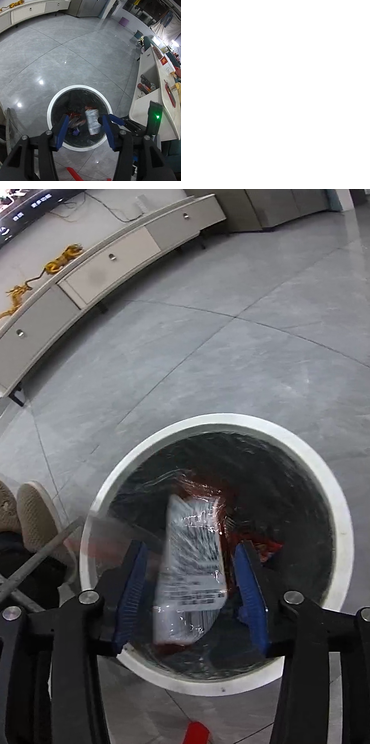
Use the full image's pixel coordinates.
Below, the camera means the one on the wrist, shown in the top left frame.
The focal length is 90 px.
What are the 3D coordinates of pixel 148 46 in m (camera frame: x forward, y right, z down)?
(1.307, 1.218, -0.937)

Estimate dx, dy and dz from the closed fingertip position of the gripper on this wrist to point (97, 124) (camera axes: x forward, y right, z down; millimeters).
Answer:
(114, 27, 63)

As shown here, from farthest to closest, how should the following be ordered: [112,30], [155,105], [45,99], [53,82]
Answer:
[112,30]
[53,82]
[45,99]
[155,105]

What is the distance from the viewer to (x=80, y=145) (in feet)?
0.811

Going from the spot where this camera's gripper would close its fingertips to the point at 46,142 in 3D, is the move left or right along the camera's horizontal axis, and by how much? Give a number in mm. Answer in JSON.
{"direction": "left", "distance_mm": 34}

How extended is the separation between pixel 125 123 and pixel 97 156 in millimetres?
436

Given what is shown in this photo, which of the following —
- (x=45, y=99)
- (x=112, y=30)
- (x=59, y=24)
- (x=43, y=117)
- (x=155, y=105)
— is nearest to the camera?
(x=155, y=105)

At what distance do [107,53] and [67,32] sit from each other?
1.930 ft

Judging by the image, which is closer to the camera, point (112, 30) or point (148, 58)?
point (148, 58)

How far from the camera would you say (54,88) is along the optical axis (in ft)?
1.811

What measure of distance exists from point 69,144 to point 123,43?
66.92 inches

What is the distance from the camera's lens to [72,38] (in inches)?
34.22

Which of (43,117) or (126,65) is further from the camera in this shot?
(126,65)

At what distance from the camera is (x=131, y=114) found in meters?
0.523

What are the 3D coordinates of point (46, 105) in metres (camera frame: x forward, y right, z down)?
(0.486, -0.277, 0.095)

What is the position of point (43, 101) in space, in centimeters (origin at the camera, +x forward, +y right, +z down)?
(48.7, -30.4, 6.9)

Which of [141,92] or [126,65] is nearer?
[141,92]

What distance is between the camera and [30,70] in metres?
0.531

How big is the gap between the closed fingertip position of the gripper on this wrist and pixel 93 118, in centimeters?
13.0

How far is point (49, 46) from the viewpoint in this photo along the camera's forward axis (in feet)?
2.287

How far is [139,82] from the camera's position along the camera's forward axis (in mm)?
725

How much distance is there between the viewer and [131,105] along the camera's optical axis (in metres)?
0.563

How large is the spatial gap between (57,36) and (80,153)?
45.26 inches

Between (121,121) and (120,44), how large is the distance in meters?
1.471

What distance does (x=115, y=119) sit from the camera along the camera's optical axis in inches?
8.97

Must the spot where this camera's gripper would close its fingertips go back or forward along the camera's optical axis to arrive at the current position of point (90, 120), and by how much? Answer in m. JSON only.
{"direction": "forward", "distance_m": 0.121}

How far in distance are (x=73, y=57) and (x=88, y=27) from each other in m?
0.899
